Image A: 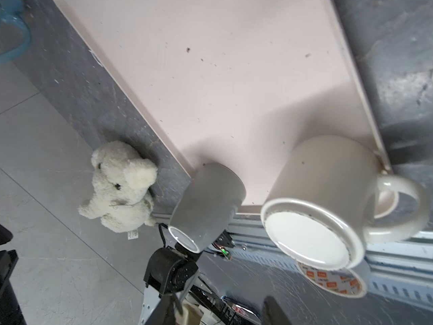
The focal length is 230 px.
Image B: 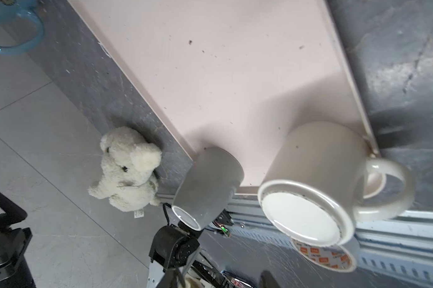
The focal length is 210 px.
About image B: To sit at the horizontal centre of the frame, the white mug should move left.
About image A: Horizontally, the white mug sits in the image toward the right.
